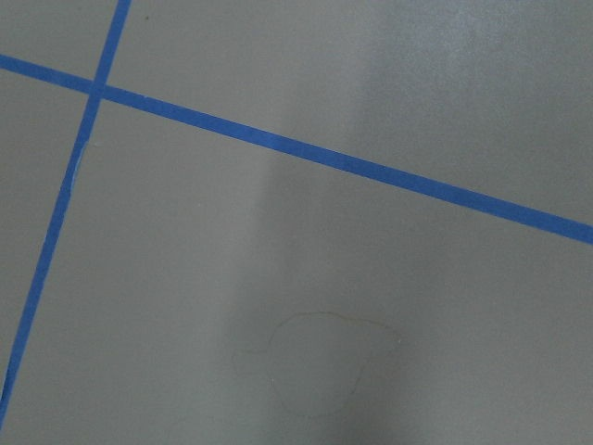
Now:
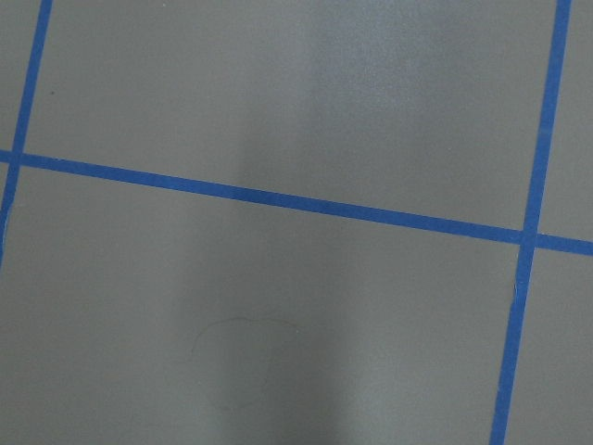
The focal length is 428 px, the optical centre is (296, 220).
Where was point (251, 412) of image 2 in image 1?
[287, 431]
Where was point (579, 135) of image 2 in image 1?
out of view
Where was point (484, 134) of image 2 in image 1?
out of view
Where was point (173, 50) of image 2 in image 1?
out of view
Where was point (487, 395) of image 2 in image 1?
out of view
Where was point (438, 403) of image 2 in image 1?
out of view
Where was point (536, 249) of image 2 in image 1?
out of view
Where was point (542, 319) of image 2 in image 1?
out of view
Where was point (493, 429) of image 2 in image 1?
out of view
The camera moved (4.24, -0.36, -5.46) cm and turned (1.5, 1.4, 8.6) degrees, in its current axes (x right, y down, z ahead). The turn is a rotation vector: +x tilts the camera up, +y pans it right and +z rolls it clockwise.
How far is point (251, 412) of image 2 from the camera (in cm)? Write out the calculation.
Match in image 1: (287, 431)
Lens distortion: small
Corrected for the turn = (287, 431) rotated by (-1.5, -1.4, -8.6) degrees = (309, 445)
Parallax in x = 309 - 251 = 58 px
Pixels from centre = 309 - 296 = 13 px
Depth = (focal length * move right - pixels from centre * move ahead) / parallax = (428 * 4.24 - 13 * (-5.46)) / 58 = (1814.72 - (-70.98)) / 58 = 1885.7 / 58 = 32.5 cm
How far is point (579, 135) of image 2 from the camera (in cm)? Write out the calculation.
Match in image 1: out of view, so can't triangulate
Depth ~ 30.7 cm
